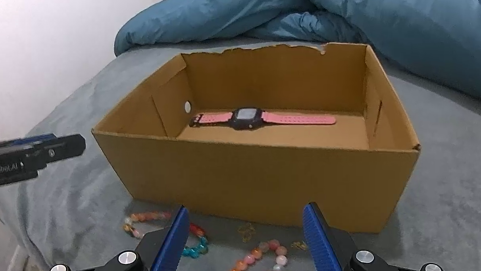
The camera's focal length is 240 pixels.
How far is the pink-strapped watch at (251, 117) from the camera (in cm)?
38.6
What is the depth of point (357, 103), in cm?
34.0
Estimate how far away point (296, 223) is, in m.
0.22
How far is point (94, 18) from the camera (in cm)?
131.9
